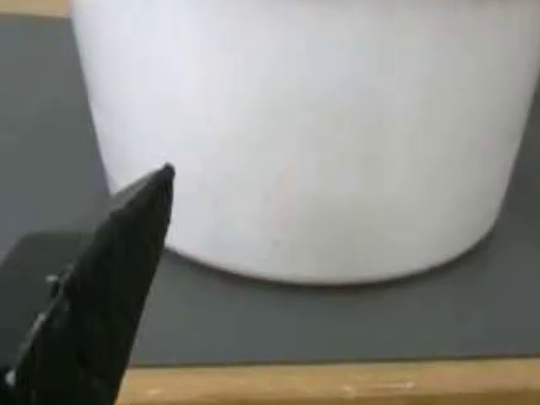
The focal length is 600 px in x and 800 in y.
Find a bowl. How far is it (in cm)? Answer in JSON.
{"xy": [306, 89], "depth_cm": 19.0}
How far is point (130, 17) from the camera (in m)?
0.20
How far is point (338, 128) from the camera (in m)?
0.20
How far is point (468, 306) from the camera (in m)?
0.23
